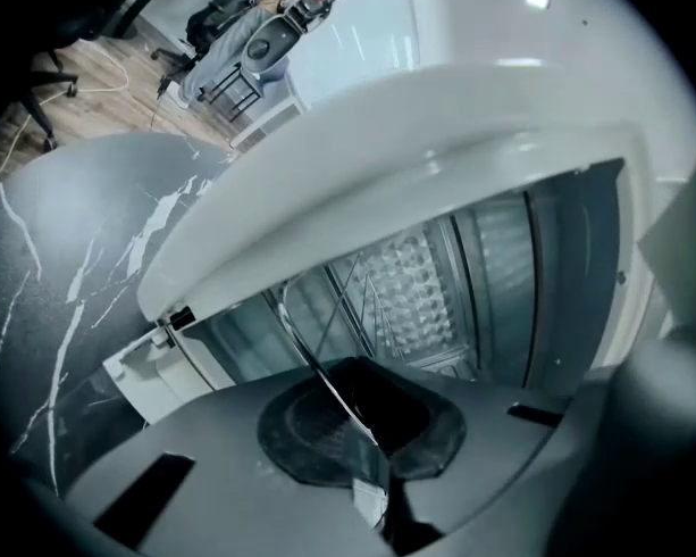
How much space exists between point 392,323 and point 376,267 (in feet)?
0.372

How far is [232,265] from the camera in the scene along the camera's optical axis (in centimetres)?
3.9

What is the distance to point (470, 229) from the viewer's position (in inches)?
7.67

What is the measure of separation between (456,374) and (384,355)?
14.9 cm

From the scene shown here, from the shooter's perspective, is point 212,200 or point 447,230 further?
point 447,230

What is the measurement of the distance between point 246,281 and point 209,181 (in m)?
0.181

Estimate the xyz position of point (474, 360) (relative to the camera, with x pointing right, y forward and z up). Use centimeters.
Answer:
(23.9, 26.5, -15.9)

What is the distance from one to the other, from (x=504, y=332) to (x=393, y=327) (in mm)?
201

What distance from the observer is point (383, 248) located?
268mm

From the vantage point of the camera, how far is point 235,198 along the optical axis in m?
0.031

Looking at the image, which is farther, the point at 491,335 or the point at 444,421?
the point at 491,335

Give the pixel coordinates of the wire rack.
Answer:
(319, 370)

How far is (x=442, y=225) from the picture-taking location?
0.237m

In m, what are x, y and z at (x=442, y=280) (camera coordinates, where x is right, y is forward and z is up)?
(0.161, 0.271, -0.003)

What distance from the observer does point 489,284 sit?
0.694 ft

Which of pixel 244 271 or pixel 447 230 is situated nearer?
pixel 244 271

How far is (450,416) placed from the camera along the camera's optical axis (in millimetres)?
47

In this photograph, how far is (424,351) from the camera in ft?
1.062
